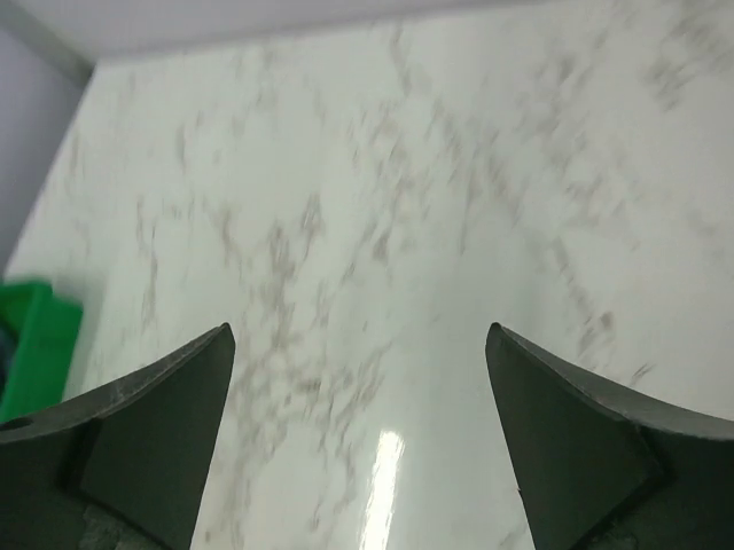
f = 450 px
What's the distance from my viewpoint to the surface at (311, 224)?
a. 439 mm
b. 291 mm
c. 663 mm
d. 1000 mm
a

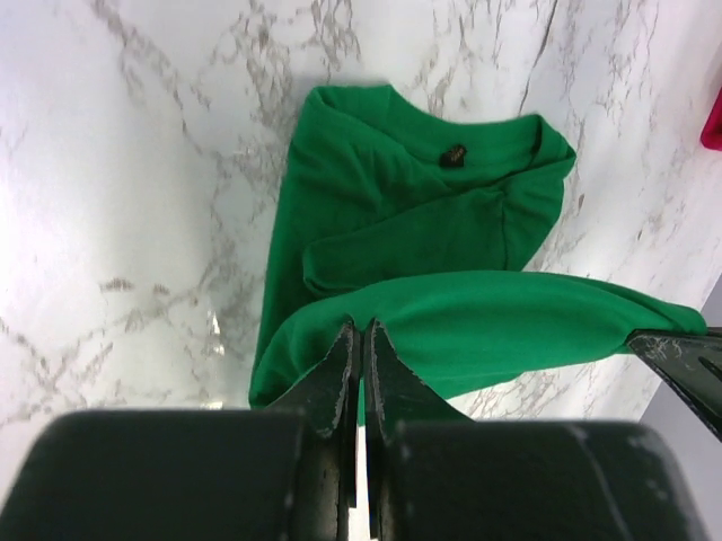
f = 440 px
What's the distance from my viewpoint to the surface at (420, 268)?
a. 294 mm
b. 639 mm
a

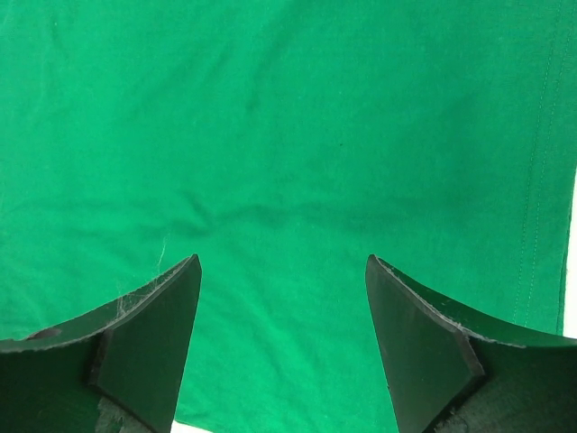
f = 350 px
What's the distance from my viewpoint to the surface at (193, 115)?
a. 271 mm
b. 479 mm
a

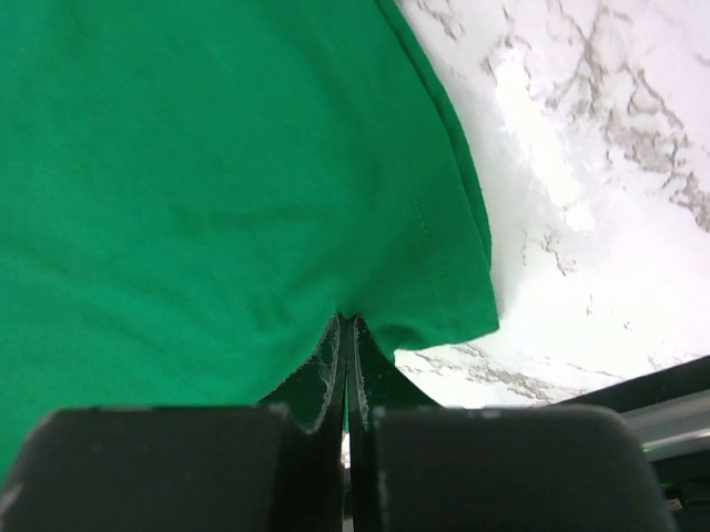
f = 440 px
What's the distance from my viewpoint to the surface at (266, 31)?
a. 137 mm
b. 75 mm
a

